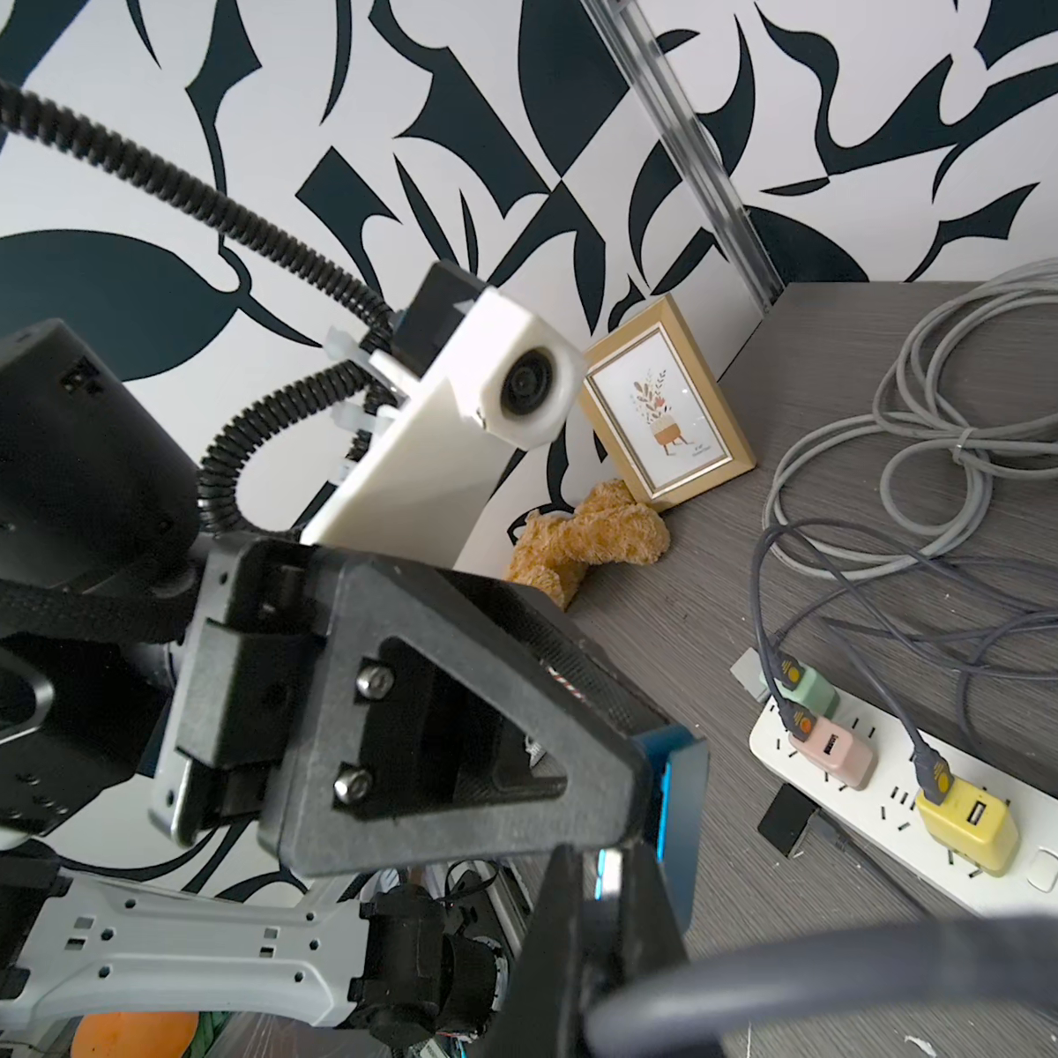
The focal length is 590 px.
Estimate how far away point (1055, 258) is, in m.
0.523
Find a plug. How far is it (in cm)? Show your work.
Location: (970, 824)
Edges: (951, 848), (987, 793)
Apparent size = √((987 - 951)² + (848 - 793)²) = 66 px
True size ≈ 3.5 cm
Distance from the camera = focal length · true size / apparent size = 590 · 3.5 / 66 = 31.3 cm
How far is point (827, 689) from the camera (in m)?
0.423
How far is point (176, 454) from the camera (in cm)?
18.4
